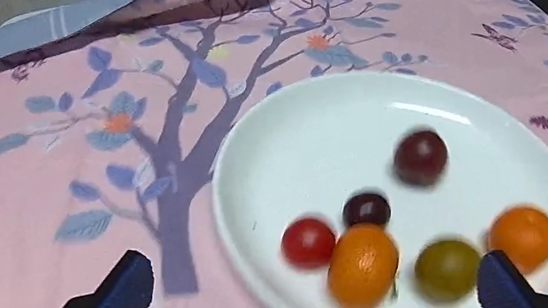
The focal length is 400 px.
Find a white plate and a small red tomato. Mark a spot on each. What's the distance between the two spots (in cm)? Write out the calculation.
White plate: pixel (317, 143), depth ~ 30.7 cm
Small red tomato: pixel (306, 246), depth ~ 21.3 cm
Difference across the image ~ 5.6 cm
Depth difference = 30.7 - 21.3 = 9.4 cm
Total distance = sqrt(difference across the image**2 + depth difference**2) = sqrt(5.6**2 + 9.4**2) = 10.9 cm
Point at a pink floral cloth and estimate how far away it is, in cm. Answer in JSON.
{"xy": [23, 184], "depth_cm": 25.7}
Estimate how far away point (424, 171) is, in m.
0.267
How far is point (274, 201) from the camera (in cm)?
26.1
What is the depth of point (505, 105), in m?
0.379
